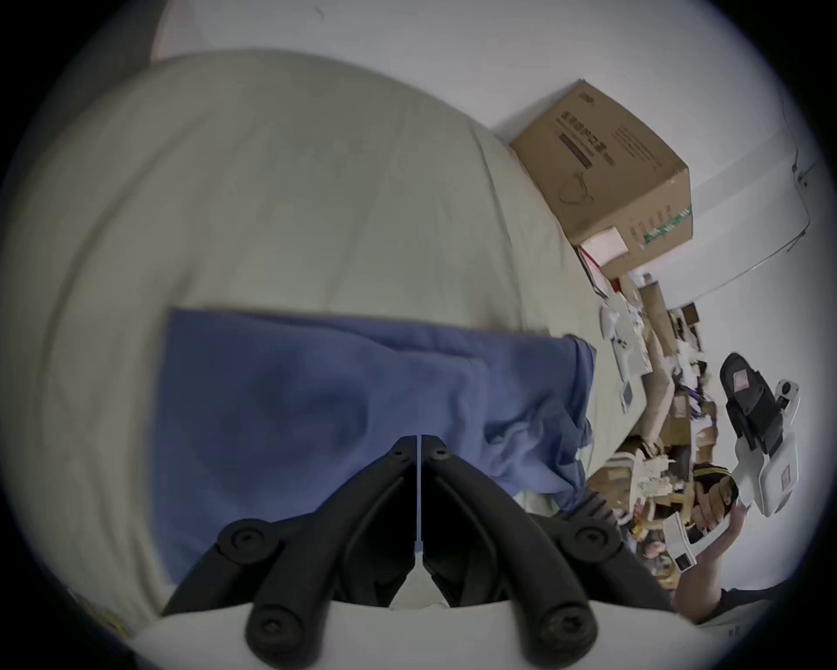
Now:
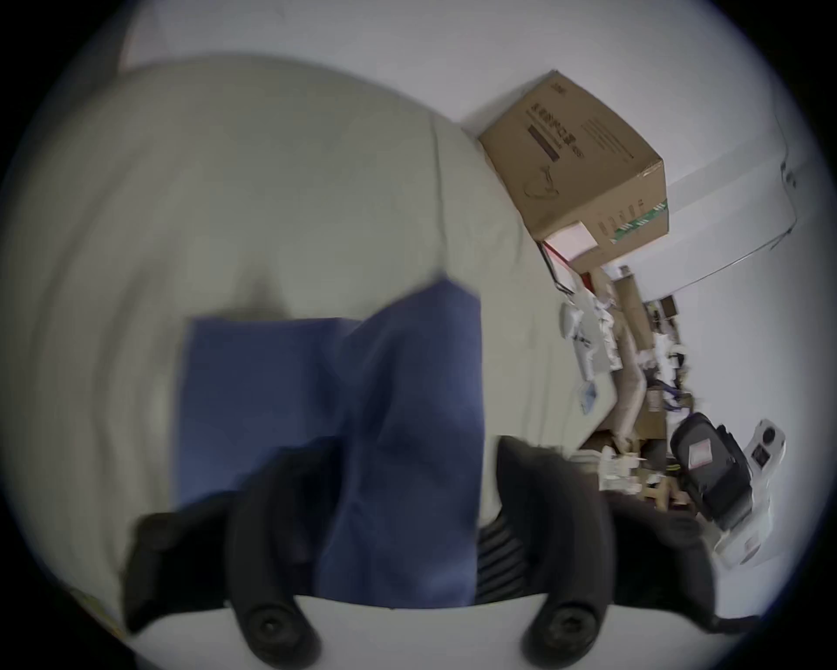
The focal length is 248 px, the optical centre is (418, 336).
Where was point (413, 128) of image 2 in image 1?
[457, 132]
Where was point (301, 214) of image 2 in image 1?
[384, 199]
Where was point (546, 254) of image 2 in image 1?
[582, 259]
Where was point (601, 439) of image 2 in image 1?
[633, 443]
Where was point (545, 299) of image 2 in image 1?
[587, 301]
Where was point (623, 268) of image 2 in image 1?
[646, 276]
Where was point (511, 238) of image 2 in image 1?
[554, 242]
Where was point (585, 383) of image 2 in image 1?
[623, 384]
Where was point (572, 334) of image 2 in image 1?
[611, 336]
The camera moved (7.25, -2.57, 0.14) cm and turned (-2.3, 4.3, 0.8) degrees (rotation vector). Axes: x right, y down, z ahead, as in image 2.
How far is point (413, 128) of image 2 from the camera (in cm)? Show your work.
In image 1: (457, 132)
Lens distortion: too large to triangulate
Depth by eye ≈ 48.8 cm
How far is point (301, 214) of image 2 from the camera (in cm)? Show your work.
In image 1: (384, 199)
Lens distortion: too large to triangulate
Depth by eye ≈ 23.6 cm
